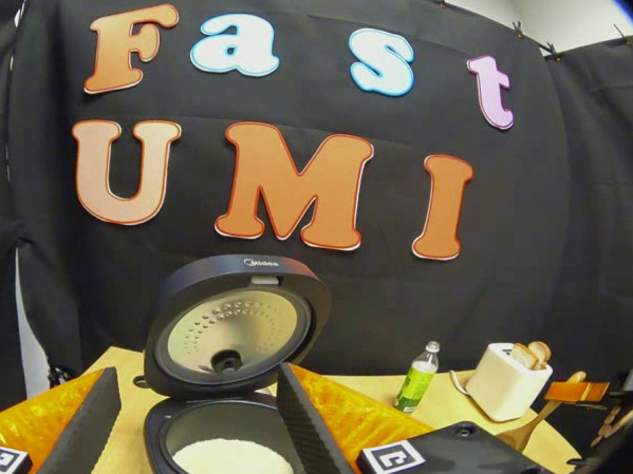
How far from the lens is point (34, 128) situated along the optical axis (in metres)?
0.703

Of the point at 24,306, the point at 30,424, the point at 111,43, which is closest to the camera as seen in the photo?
the point at 30,424

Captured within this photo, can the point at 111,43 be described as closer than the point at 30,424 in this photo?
No

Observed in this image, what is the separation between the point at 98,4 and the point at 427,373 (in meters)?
1.460

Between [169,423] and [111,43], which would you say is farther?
[111,43]

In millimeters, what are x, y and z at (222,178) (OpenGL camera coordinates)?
(-228, 164, -798)

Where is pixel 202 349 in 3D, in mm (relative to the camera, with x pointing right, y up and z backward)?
(-138, -169, -396)

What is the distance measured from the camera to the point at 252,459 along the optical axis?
1.331 feet

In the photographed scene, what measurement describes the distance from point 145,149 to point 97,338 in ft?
2.465

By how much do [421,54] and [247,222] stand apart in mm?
772

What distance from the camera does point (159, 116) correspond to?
29.54 inches

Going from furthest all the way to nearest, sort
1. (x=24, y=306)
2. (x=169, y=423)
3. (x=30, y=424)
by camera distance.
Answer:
1. (x=24, y=306)
2. (x=169, y=423)
3. (x=30, y=424)

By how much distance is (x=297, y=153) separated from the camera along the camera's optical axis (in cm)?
81.8

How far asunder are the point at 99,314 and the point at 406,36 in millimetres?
1388

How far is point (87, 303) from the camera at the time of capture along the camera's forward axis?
0.889 metres

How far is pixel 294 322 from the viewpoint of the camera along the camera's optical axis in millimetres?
440

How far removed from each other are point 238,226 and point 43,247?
0.647 m

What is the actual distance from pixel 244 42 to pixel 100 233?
74.7 cm

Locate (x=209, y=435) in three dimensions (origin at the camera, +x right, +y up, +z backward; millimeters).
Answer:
(-130, -348, -417)

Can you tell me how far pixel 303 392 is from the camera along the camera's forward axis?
0.126m

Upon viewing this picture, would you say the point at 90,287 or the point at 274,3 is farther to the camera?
the point at 90,287

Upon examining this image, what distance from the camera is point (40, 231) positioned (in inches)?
30.75

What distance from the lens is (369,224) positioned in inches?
34.58
